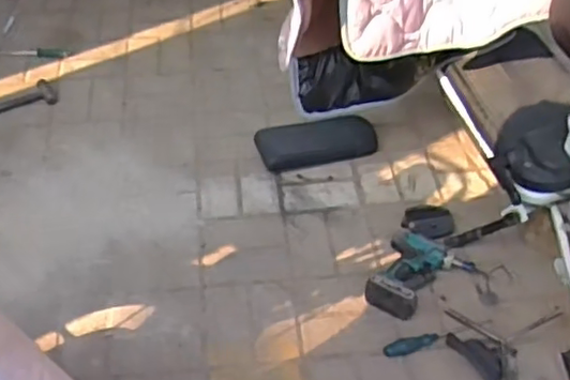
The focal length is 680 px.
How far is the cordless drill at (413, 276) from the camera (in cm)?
141.9
